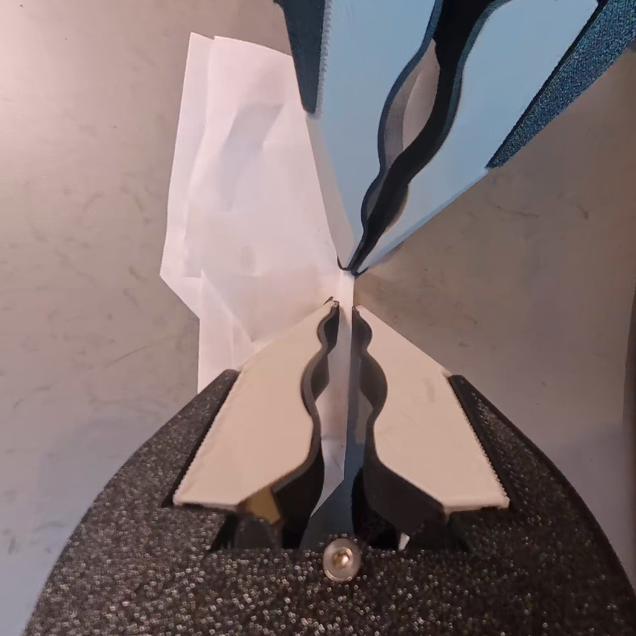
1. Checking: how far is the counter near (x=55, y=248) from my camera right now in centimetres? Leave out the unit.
13.6
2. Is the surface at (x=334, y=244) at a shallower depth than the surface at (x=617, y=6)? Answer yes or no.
no
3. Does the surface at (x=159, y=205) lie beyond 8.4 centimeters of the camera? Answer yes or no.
yes
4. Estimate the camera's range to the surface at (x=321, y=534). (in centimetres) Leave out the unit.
14.1
